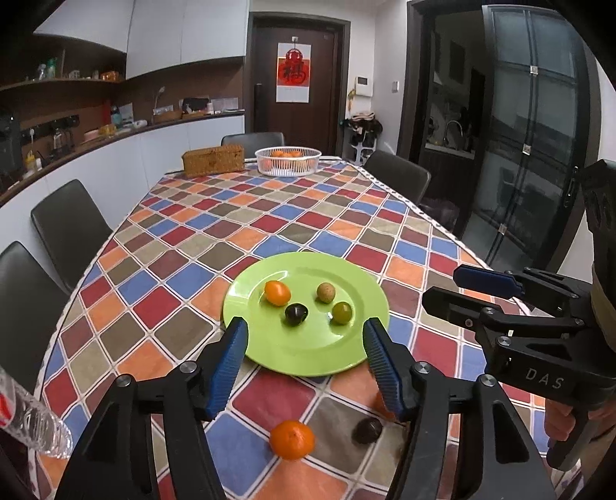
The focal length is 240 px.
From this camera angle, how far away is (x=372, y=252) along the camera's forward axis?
44.5 centimetres

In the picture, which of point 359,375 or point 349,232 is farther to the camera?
point 349,232

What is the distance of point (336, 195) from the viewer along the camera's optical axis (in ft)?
2.23

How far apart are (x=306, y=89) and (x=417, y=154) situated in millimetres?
1258

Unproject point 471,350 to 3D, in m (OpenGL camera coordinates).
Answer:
(0.236, -0.127, -0.258)

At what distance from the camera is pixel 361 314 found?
0.31 m

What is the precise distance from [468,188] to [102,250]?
1.79 metres

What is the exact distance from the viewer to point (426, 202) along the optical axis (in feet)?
6.66

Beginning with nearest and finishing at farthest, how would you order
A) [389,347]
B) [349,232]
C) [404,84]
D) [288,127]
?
[389,347] < [349,232] < [404,84] < [288,127]

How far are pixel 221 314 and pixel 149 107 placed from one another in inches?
88.37

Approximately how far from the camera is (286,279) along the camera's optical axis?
1.186 ft

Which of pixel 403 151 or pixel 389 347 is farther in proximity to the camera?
pixel 403 151

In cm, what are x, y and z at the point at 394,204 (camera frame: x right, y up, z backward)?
(26.6, 16.8, -65.6)

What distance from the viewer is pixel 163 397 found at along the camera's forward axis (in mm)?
62

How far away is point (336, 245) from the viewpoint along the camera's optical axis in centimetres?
45.9

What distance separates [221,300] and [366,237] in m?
0.32

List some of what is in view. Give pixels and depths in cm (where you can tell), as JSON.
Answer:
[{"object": "green plate", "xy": [308, 354], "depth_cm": 25.3}, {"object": "dark fruit", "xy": [368, 430], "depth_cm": 17.3}, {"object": "tan fruit", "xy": [325, 292], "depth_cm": 31.7}, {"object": "green fruit", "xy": [342, 312], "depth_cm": 28.7}, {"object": "clear plastic bottle", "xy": [35, 419]}, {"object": "woven box", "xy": [214, 160], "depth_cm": 82.3}]

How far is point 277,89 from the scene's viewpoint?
72.92 inches
